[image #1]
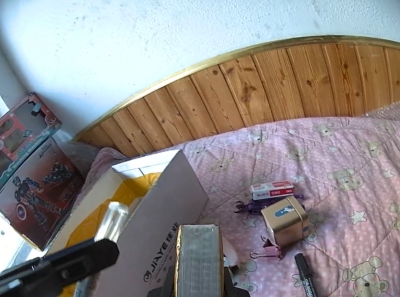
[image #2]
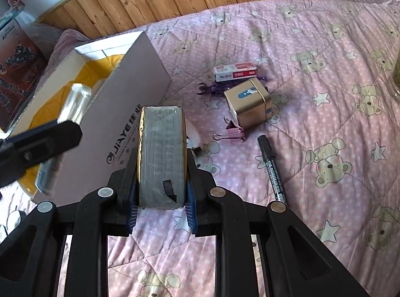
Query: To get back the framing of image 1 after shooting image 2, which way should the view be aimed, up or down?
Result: Up
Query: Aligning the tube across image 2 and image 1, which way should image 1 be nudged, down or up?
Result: Up
